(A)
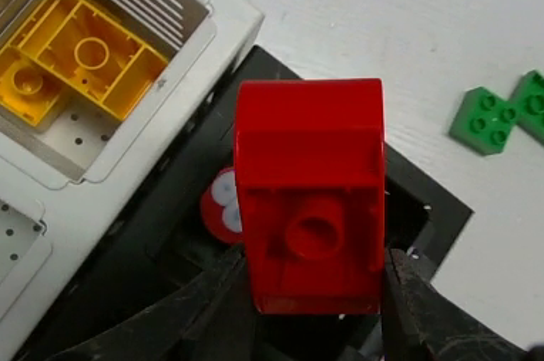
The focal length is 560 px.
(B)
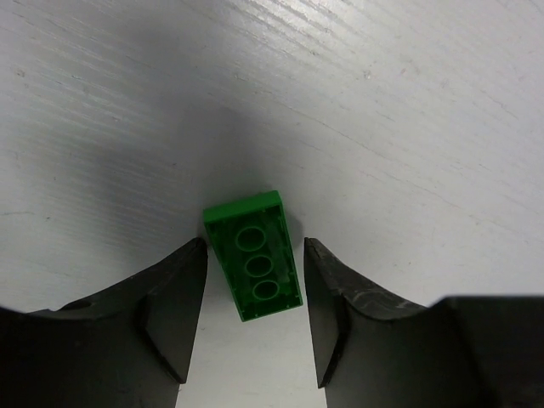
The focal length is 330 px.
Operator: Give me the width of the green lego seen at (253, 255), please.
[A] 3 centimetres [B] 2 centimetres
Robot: [A] 3 centimetres
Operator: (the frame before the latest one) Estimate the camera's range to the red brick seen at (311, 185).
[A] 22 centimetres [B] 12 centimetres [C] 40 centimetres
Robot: [B] 12 centimetres
